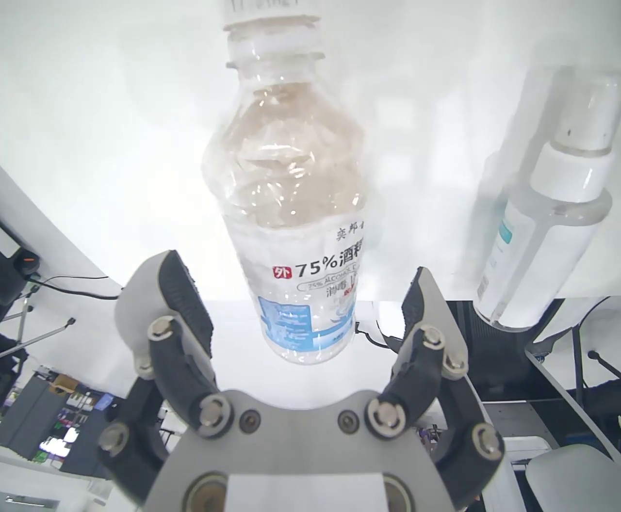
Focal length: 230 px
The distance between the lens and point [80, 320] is 180.0 cm.
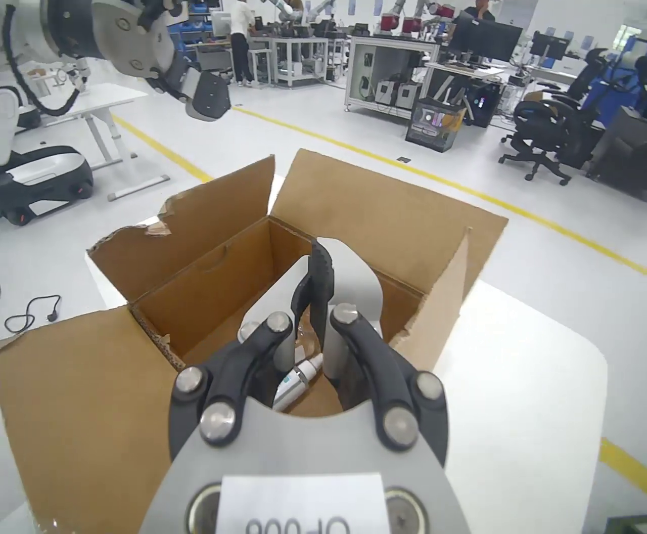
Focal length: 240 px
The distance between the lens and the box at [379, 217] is 31.6 cm.
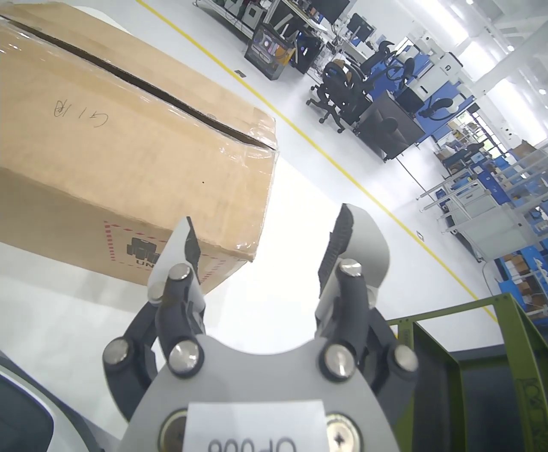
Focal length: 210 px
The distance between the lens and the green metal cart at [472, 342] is 190.6 cm.
